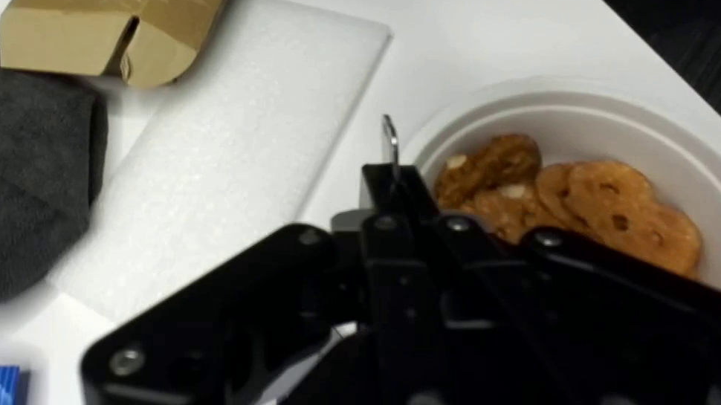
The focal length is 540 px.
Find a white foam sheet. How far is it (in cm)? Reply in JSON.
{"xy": [212, 179], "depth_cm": 31.8}
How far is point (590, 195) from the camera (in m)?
0.24
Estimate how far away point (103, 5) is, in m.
0.34
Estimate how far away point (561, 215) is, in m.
0.24
